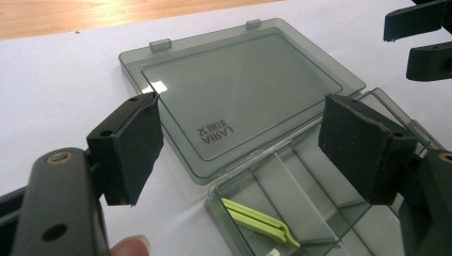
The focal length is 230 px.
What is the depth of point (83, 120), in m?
0.171
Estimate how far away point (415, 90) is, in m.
0.318
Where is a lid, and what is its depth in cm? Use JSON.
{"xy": [242, 79], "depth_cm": 23.5}
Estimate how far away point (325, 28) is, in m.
0.330
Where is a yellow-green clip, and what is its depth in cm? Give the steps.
Pixel: (255, 221)
Edge pixels: (256, 231), (264, 215)
Apparent size = sqrt((264 - 256)^2 + (231 - 215)^2) = 18 px
Physical size ≈ 1.2 cm
Distance = focal length * physical size / apparent size = 230 * 1.2 / 18 = 15.3 cm
